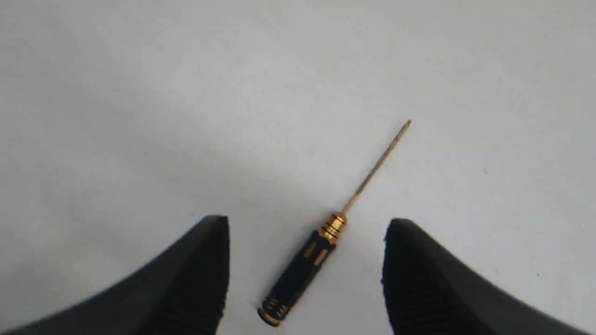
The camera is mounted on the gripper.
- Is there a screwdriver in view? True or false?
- true
